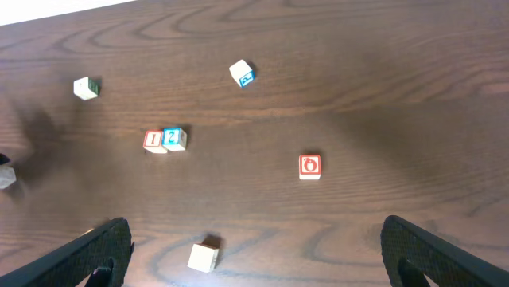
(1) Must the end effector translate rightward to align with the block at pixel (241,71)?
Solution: No
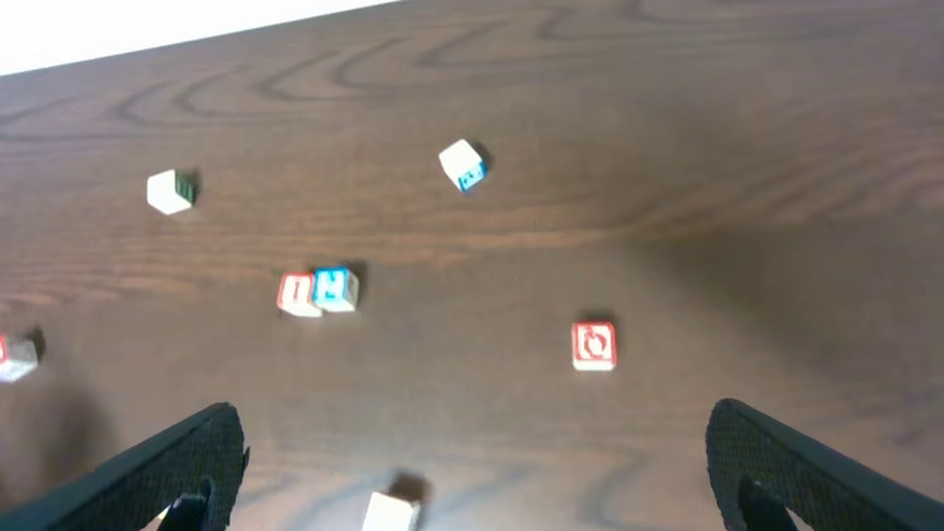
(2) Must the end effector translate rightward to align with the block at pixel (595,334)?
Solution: Yes
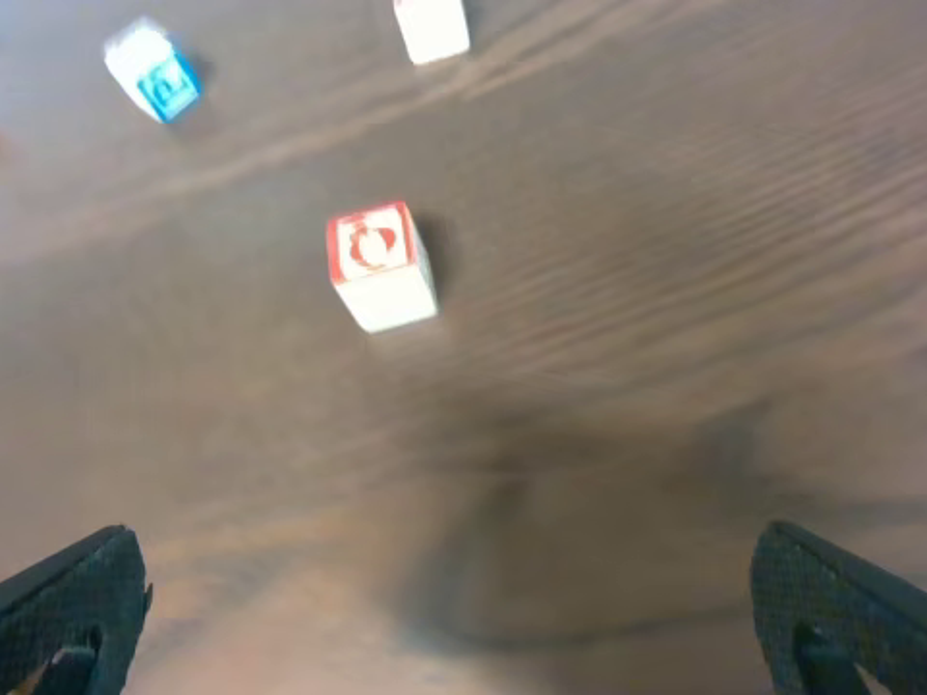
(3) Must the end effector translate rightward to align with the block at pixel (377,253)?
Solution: No
